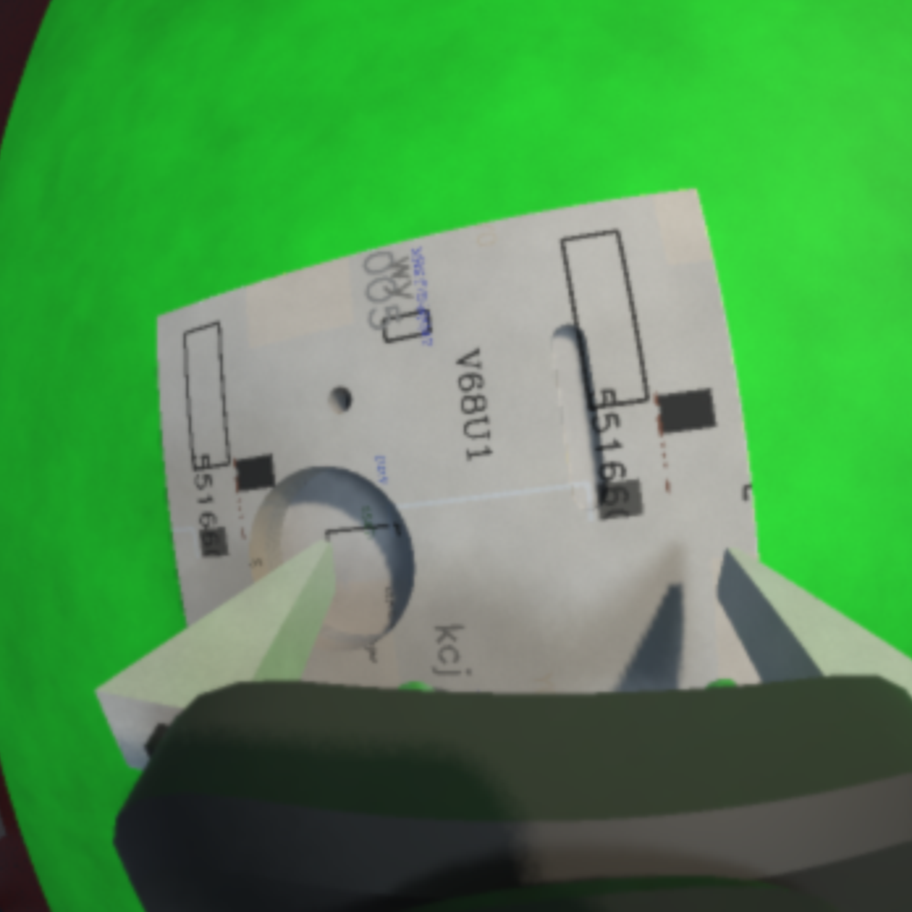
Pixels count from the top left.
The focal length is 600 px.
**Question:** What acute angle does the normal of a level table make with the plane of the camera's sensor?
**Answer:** 74 degrees

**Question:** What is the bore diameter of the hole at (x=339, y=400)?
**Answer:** 0.8 centimeters

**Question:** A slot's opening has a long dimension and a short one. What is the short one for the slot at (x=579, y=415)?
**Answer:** 0.9 centimeters

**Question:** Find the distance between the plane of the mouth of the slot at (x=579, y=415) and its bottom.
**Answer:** 0.4 centimeters

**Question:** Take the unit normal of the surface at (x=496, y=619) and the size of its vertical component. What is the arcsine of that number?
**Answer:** 90 degrees

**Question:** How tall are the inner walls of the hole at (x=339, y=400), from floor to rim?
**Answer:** 1.1 centimeters

